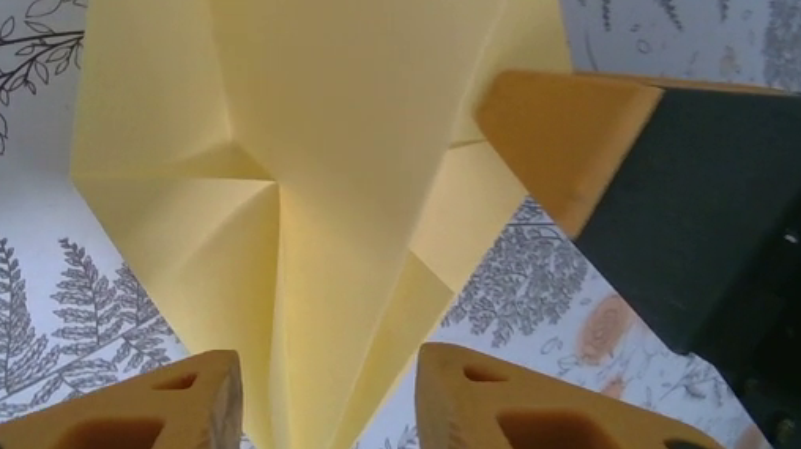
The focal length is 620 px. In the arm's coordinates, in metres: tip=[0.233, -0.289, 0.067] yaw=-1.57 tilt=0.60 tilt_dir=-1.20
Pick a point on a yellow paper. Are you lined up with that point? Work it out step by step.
Yellow paper: at (262, 147)
Spot straight below the gripper: (209, 267)
Error right in the picture ≈ 0.014 m
Error up in the picture ≈ 0.024 m
Picture right, in the arm's axes = (cos(yaw), sin(yaw)) = (cos(-1.57), sin(-1.57)) = (0.001, -1.000)
Picture up, in the arm's axes = (-sin(yaw), cos(yaw)) = (1.000, 0.001)
Move = error right × picture right + error up × picture up = 0.014 × (0.001, -1.000) + 0.024 × (1.000, 0.001) = (0.024, -0.014) m
Target = tip + move = (0.233, -0.289) + (0.024, -0.014) = (0.257, -0.303) m
Length of the move = √(0.024² + (-0.014)²) = 0.028 m
Lined up (within 0.02 m)? 0.028 ≥ 0.02, so no
